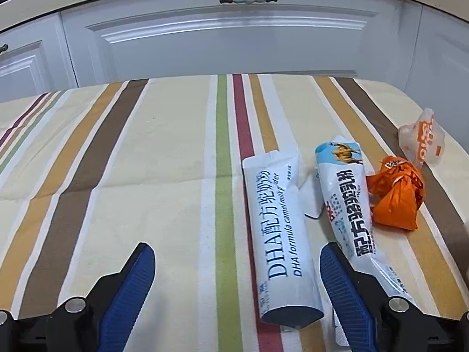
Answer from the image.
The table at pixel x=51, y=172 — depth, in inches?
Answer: Approximately 8.9in.
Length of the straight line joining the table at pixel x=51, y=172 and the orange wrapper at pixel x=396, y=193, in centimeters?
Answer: Approximately 27.8cm.
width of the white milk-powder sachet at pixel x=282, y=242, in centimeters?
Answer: Approximately 2.9cm.
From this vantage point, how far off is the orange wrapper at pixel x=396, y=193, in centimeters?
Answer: Approximately 15.8cm.
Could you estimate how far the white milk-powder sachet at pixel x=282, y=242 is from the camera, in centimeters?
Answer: Approximately 13.8cm.
